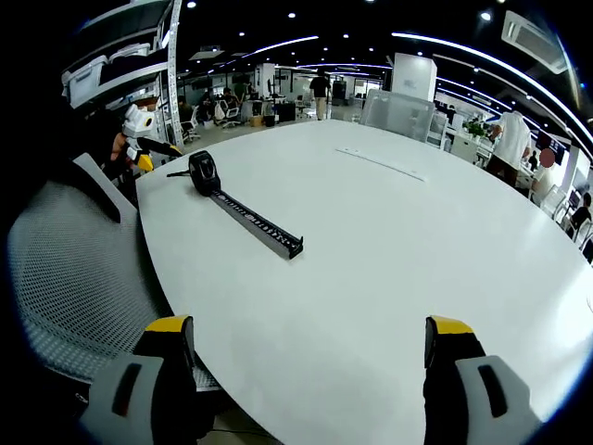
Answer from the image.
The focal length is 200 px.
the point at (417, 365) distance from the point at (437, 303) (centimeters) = 8.9
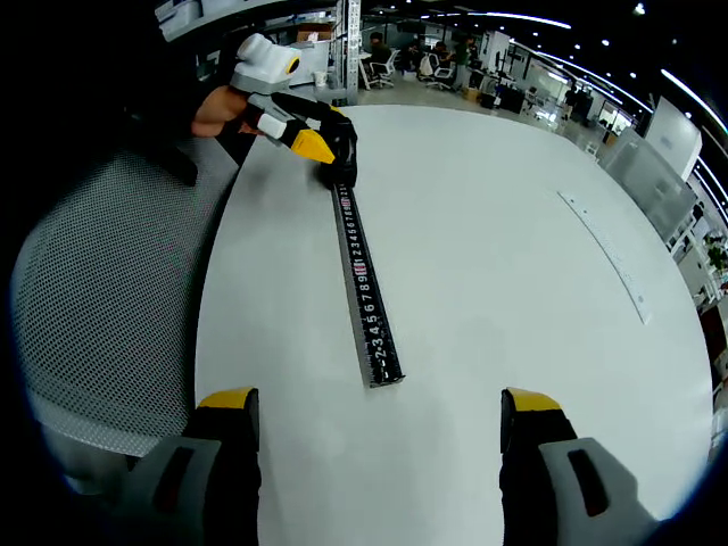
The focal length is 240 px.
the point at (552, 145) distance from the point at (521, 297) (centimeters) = 73.3
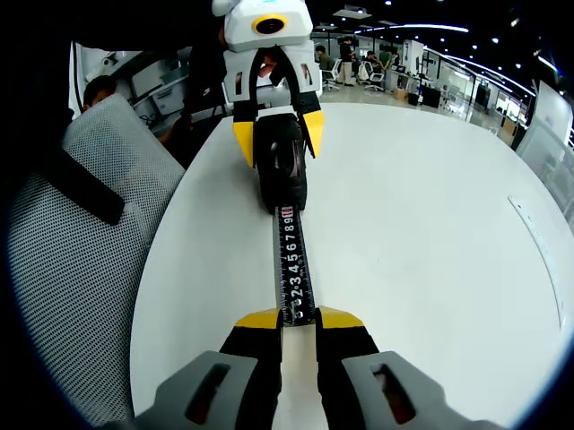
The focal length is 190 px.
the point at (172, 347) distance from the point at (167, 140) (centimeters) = 76.2
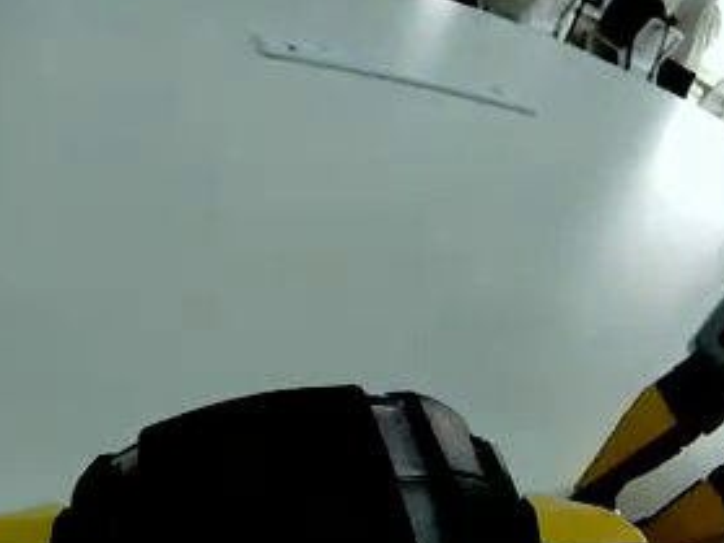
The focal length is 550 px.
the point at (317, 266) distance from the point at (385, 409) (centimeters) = 15.4
